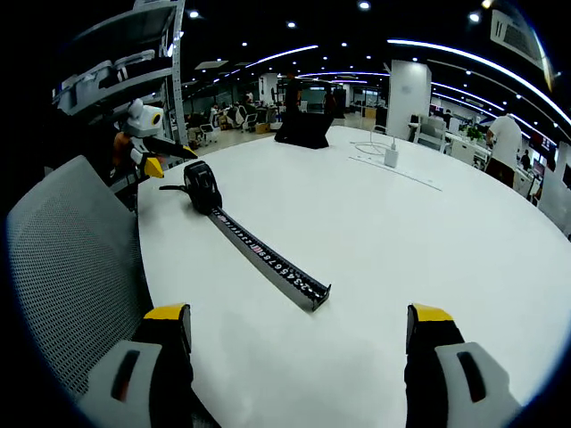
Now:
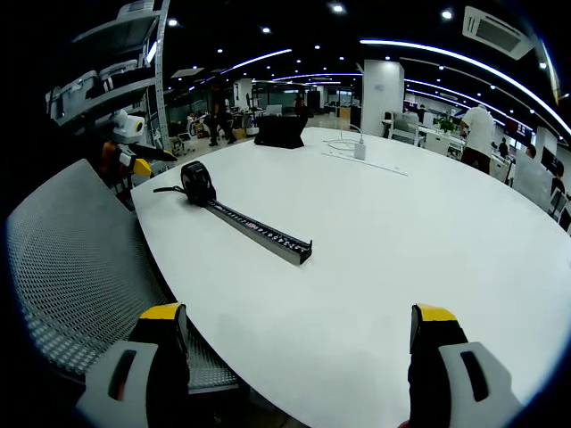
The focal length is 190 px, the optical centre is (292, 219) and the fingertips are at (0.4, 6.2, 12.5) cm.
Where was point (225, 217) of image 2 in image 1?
[228, 231]
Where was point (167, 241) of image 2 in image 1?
[162, 250]
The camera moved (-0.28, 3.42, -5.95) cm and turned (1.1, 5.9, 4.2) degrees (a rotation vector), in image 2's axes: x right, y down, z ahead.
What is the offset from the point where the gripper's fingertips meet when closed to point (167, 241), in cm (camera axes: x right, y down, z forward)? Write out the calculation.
In image 1: (162, 250)
Lens distortion: too large to triangulate
Estimated depth ≈ 27.1 cm
Right of the camera ≈ -21.4 cm
Down from the camera ≈ 3.7 cm
From the fingertips = (right, down, depth) − fingertips = (-21.4, 3.7, 27.1) − (0.4, 6.2, 12.5) = (-21.8, -2.5, 14.6) cm
Between the fingers? no
